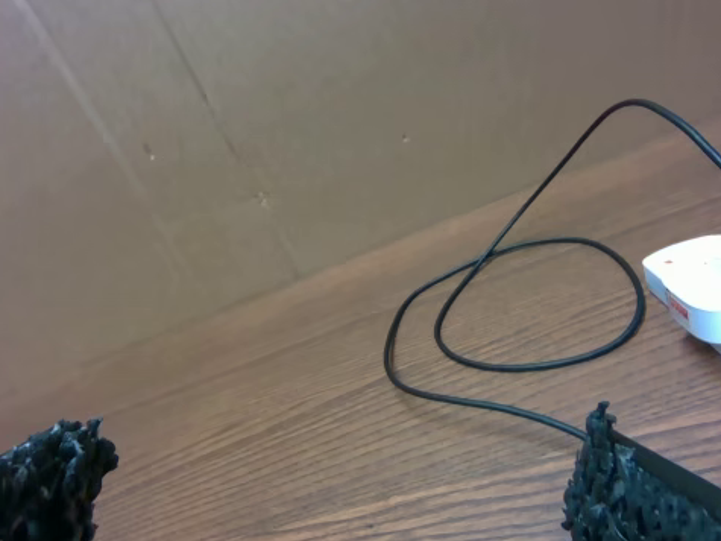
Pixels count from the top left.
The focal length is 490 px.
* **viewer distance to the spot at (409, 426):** 35.3 cm
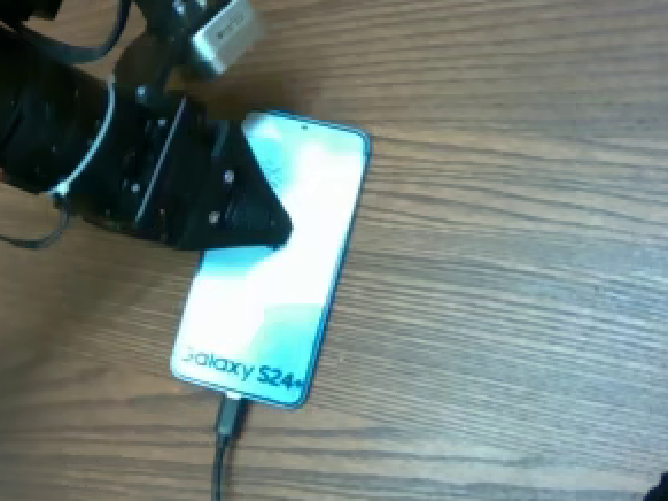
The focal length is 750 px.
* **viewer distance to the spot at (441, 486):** 37.2 cm
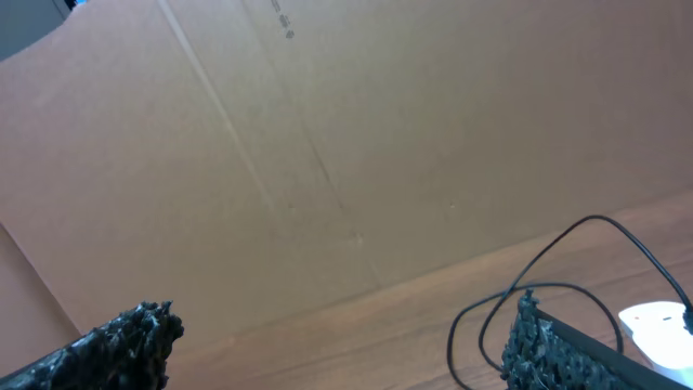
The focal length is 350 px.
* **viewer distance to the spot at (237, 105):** 67.4 cm
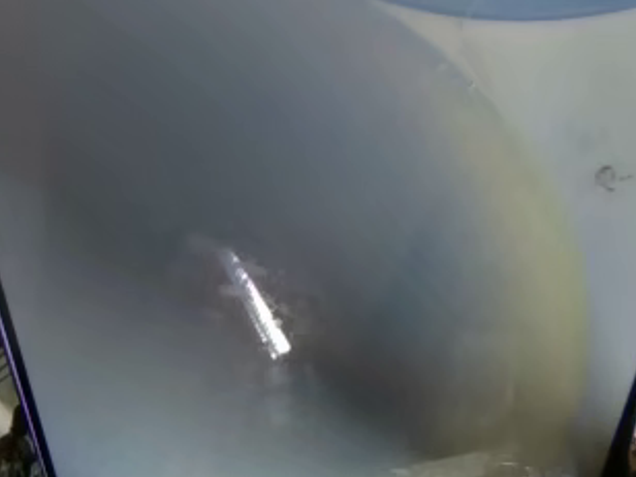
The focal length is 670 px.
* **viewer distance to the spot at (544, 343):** 7.0 cm
